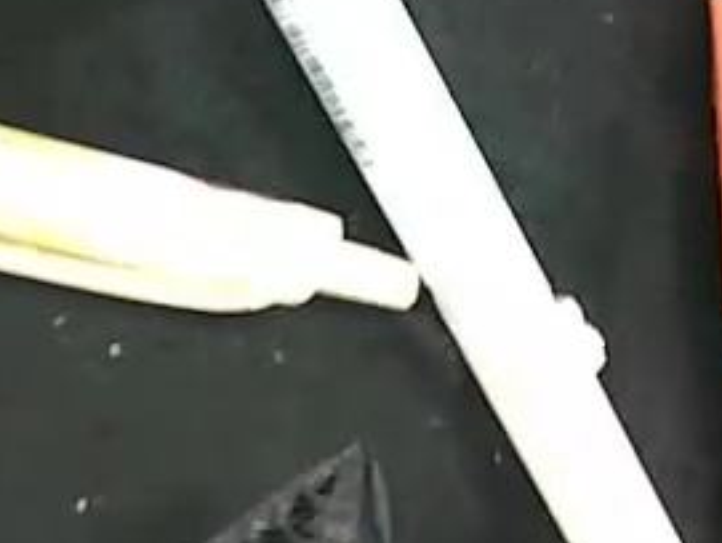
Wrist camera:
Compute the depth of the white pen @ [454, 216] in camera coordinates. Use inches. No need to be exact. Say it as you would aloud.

five inches

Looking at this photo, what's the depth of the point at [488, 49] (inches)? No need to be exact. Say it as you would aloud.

six inches

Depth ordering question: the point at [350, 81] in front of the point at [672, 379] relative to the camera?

yes

